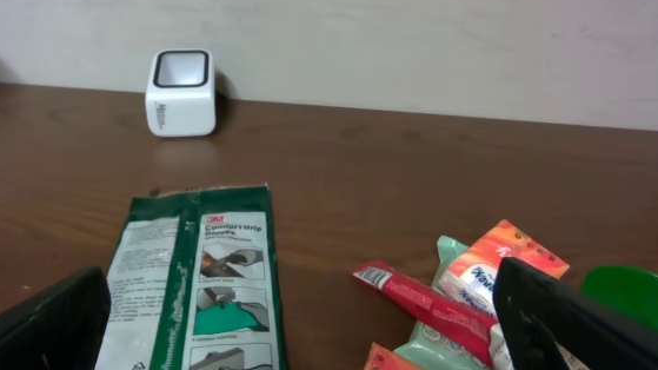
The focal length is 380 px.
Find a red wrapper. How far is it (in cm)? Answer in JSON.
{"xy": [460, 322], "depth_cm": 24.4}
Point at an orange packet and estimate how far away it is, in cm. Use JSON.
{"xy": [466, 281], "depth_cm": 25.4}
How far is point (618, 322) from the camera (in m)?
0.064
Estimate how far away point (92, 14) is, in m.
0.602
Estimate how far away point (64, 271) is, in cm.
31.7
